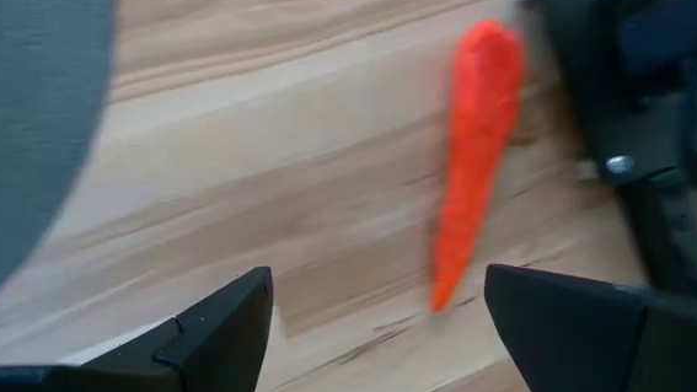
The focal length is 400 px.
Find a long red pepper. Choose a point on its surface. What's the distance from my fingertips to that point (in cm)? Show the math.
Where the fingertips would meet: at (383, 281), depth: about 10.9 cm
Long red pepper: at (488, 54), depth: about 20.7 cm
Forward = object depth - fingertip depth = 20.7 - 10.9 = 9.8 cm
Right of the fingertips: about 6.5 cm
Down from the fingertips: about -10.2 cm
Total distance = sqrt(forward^2 + right^2 + down^2) = sqrt(9.8^2 + 6.5^2 + (-10.2)^2) = 15.6 cm
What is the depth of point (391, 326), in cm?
21.8
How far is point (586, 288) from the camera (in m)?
0.079
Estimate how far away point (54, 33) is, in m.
0.191
